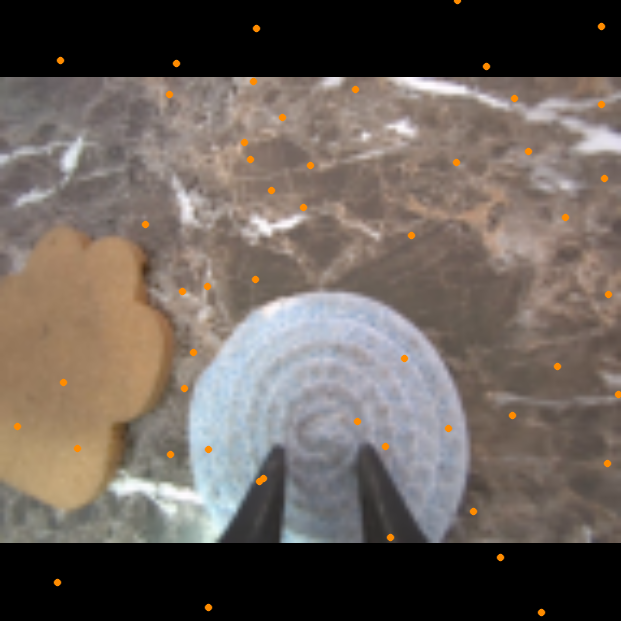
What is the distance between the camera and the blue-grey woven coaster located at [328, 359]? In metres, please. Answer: About 0.102 m.
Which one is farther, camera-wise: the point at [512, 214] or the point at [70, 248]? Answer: My answer is the point at [70, 248].
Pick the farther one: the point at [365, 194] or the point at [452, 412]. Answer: I'd go with the point at [365, 194].
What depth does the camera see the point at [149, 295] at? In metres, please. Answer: Around 0.133 m.
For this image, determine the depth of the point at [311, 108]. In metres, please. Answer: The point at [311, 108] sits about 0.125 m away.
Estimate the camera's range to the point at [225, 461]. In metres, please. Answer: 0.108 m, roughly.
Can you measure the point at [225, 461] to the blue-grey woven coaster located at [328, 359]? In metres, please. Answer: Just about 0.057 m.
